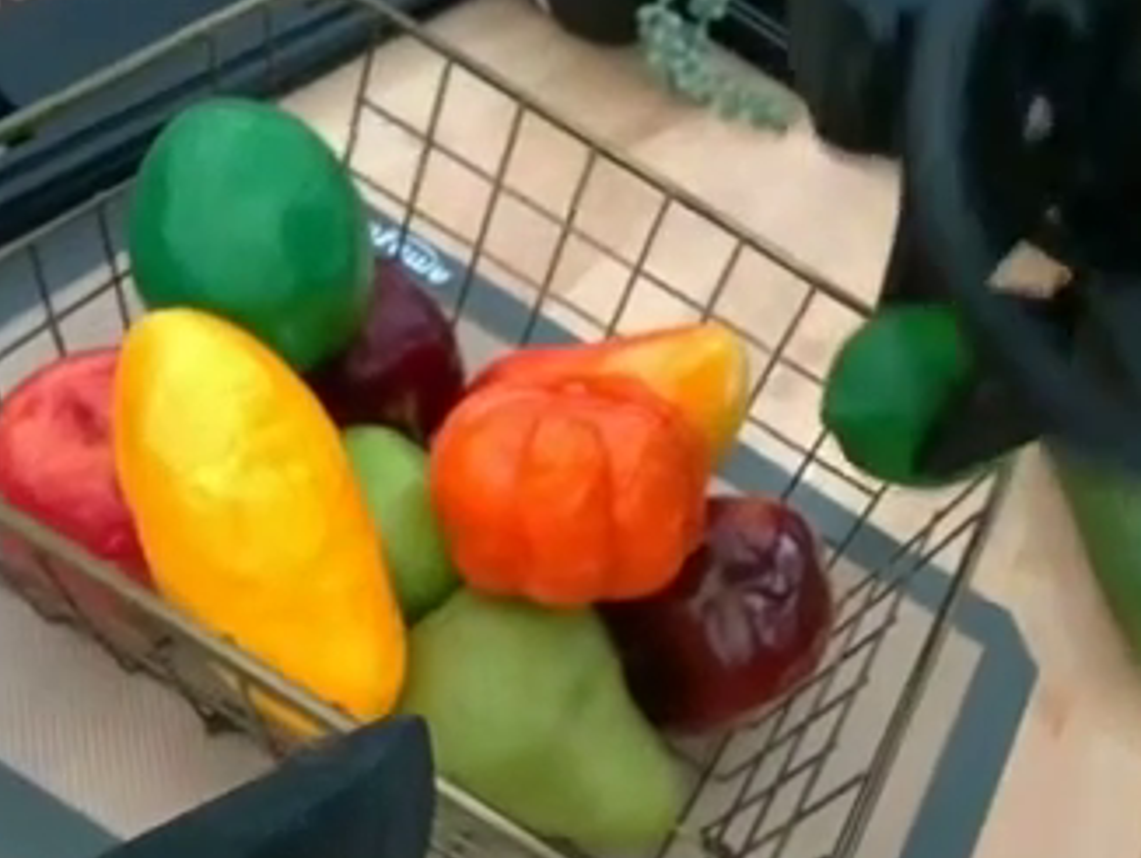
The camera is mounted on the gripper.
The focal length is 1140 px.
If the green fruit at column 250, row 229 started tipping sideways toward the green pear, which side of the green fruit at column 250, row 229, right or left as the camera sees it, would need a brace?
right

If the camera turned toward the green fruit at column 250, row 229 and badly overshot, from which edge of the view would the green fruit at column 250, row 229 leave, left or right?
right

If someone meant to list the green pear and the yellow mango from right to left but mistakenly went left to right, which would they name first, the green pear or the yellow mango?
the yellow mango

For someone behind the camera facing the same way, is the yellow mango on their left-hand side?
yes

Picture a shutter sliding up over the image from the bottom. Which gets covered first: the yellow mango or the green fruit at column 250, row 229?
the yellow mango

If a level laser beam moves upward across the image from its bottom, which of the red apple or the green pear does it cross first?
the green pear

